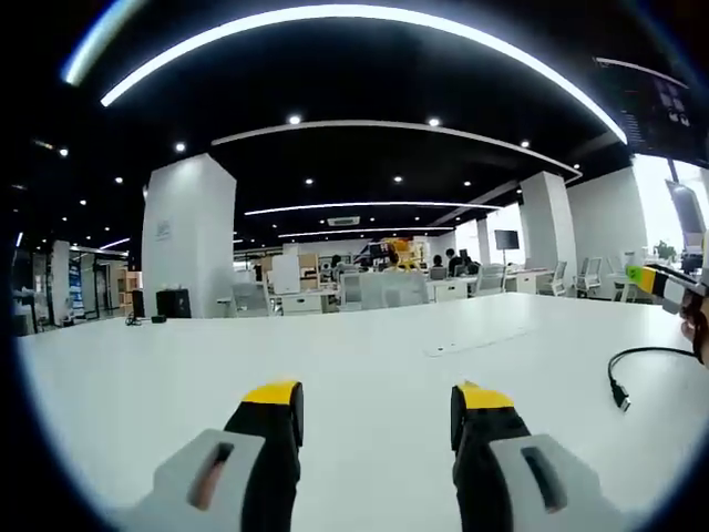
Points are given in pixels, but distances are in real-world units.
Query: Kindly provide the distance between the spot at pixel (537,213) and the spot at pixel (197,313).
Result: Approximately 5.54 metres
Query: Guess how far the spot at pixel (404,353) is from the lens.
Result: Approximately 0.45 metres
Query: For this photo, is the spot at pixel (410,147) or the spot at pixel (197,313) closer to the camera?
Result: The spot at pixel (197,313)
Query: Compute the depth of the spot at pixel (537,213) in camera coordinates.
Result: Approximately 3.57 metres
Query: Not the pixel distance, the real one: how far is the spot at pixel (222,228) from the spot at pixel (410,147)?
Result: Approximately 3.06 metres
